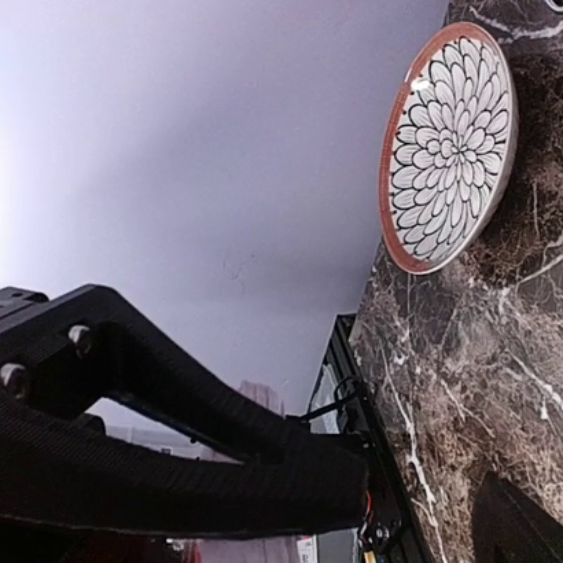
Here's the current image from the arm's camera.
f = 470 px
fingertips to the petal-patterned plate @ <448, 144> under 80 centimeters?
yes
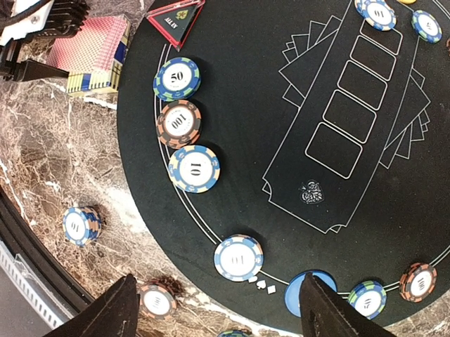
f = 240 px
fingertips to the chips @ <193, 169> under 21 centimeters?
yes
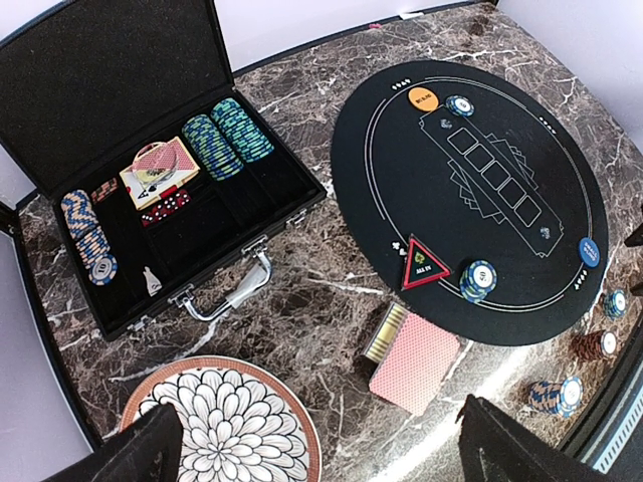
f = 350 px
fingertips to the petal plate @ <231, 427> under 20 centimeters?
no
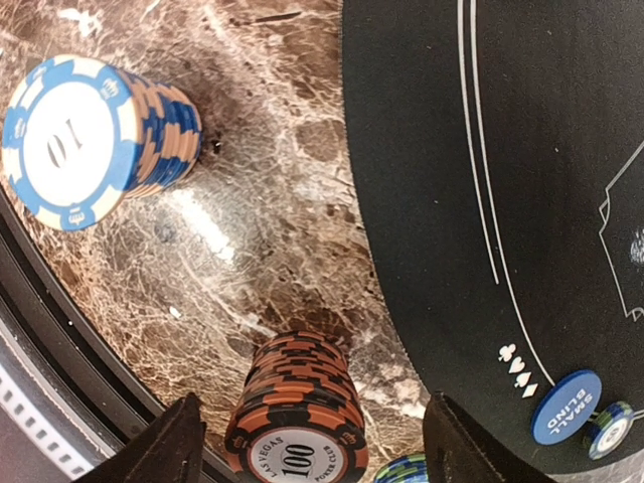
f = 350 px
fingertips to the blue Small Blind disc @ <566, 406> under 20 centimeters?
yes
